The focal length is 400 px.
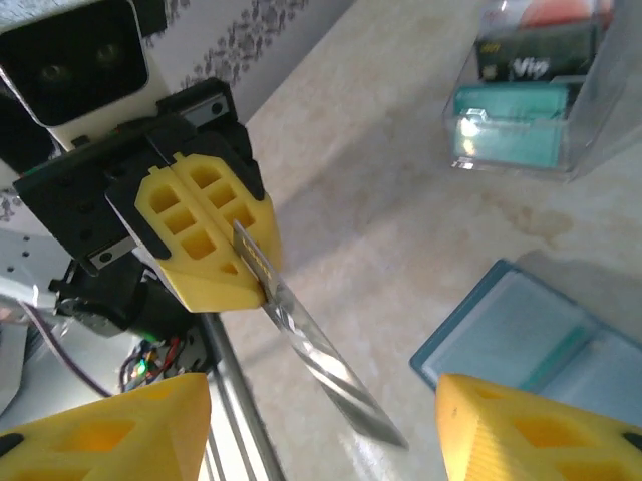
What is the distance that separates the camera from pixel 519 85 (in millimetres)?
291

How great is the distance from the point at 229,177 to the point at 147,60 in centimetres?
5.3

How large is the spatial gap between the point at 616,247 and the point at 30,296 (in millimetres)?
477

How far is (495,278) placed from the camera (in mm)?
281

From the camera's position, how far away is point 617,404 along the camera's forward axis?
20.7cm

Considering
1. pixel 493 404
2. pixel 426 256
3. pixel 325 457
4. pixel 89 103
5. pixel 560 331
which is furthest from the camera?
pixel 426 256

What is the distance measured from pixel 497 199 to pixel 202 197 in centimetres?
25.0

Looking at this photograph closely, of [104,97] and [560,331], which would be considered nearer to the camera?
[104,97]

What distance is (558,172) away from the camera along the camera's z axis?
0.951 ft

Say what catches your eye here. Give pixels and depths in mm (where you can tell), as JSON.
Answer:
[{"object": "card holder", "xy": [532, 336], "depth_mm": 246}, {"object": "clear box", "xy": [562, 111]}]

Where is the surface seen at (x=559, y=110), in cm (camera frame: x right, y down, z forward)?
(16.6, -9.4, 27.3)

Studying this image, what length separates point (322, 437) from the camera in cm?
30.8

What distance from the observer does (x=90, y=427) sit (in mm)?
70

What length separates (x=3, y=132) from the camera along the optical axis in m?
0.216

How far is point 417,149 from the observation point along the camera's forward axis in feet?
1.308

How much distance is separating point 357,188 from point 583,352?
25.9cm

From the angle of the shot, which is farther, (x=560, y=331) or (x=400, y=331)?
(x=400, y=331)

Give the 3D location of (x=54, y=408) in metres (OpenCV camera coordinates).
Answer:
(-0.405, 0.249, 0.593)
